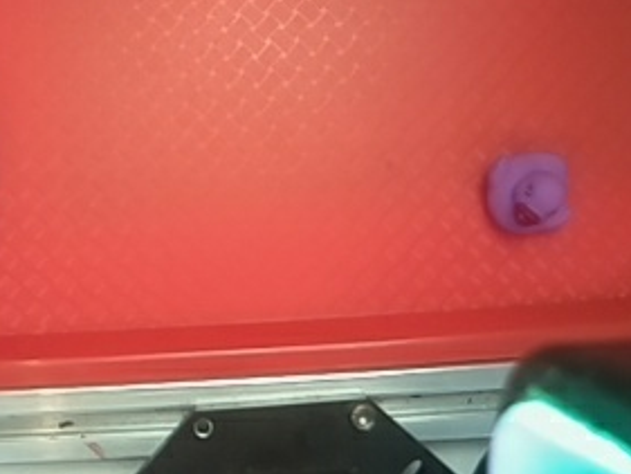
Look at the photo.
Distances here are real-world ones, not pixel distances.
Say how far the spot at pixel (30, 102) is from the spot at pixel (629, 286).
25.4 centimeters.
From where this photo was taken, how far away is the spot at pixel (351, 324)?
29.5 centimeters.
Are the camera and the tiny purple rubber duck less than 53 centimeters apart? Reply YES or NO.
YES.
